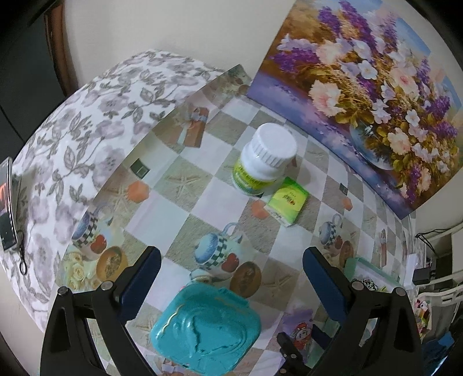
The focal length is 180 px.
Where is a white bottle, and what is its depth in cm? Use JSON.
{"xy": [262, 162], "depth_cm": 18.9}
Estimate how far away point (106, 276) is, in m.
0.166
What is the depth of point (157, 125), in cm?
23.6
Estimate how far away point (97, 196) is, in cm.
18.1
